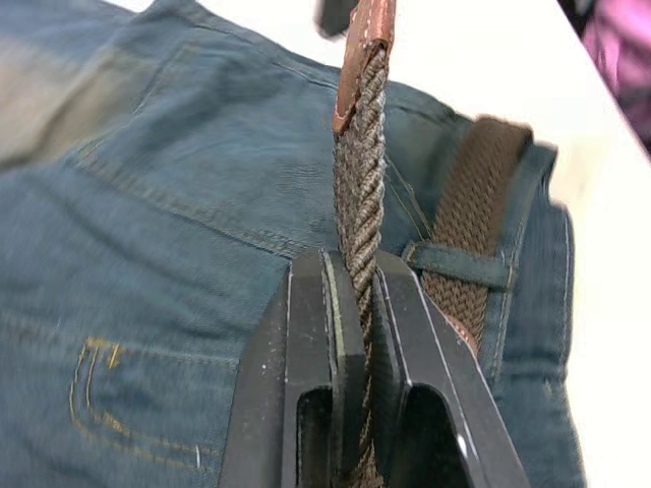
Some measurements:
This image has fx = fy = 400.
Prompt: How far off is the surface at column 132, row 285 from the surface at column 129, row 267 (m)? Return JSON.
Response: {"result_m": 0.011}

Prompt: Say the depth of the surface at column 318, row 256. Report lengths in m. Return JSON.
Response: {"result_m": 0.081}

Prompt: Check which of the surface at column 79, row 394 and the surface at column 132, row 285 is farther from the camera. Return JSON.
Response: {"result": "surface at column 132, row 285"}

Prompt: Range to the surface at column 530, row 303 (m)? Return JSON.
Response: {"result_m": 0.182}

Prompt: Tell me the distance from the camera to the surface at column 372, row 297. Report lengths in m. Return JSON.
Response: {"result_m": 0.073}

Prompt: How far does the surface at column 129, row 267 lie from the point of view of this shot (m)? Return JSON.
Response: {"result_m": 0.197}

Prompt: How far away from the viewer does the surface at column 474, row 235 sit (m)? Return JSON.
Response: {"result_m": 0.190}

